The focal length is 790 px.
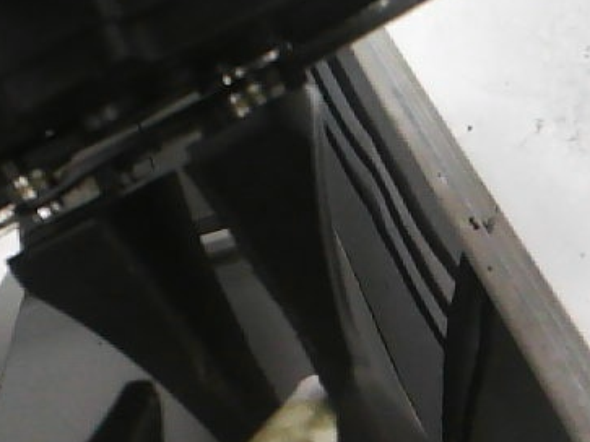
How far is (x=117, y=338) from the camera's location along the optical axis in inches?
5.91

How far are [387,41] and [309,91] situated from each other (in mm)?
240

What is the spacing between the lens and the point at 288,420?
4.67 inches

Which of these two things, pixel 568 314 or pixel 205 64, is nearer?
pixel 205 64

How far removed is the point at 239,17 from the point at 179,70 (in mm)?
14

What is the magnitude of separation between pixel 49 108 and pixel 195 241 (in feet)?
0.149

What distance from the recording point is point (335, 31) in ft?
0.458

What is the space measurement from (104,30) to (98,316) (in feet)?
0.176

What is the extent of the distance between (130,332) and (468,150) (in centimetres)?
20.7

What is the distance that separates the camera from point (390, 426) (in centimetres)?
9.5

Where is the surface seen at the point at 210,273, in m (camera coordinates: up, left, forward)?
(-0.011, 0.018, 0.164)

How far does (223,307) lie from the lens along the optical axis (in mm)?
164

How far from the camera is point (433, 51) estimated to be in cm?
35.6

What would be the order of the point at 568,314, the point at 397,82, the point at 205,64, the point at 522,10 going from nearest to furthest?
the point at 205,64
the point at 568,314
the point at 522,10
the point at 397,82

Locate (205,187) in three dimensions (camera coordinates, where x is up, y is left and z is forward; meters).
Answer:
(0.006, 0.016, 0.144)

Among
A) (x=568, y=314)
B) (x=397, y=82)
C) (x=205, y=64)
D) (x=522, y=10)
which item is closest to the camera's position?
(x=205, y=64)

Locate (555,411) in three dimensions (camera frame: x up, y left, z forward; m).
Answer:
(-0.062, -0.085, 0.267)

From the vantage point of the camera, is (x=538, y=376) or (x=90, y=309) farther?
(x=538, y=376)

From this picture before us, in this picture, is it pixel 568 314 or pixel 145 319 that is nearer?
pixel 145 319

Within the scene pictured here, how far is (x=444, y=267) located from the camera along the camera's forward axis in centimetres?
49.0

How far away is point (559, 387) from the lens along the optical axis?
0.870 feet

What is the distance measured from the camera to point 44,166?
14.1 cm
